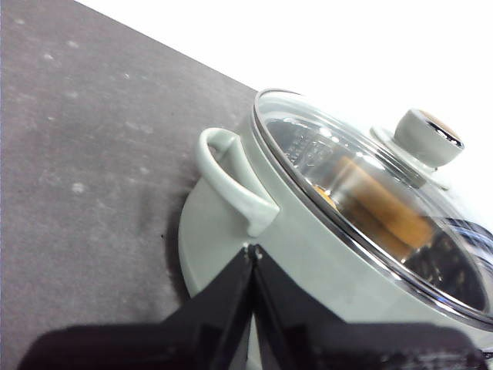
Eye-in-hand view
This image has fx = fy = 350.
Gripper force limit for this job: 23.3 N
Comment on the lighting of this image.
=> Bright, with a washed-out white background
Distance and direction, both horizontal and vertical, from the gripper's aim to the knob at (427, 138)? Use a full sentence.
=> The planar move that aligns the end effector with the knob at (427, 138) is 11.6 cm to the right and 2.0 cm up.
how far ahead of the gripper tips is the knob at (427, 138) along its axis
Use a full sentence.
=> The forward distance from the fingertips along the gripper's pointing direction to the knob at (427, 138) is 11.3 cm.
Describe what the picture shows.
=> A tilted close view shows a pale grey-green pot with a looped side handle and a transparent lid, standing on a dark grey speckled surface with black gripper fingers at the bottom edge.
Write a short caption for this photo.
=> A pale pot with a clear lid sits on a dark surface in front of a black gripper.
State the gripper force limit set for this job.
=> 23.3 N
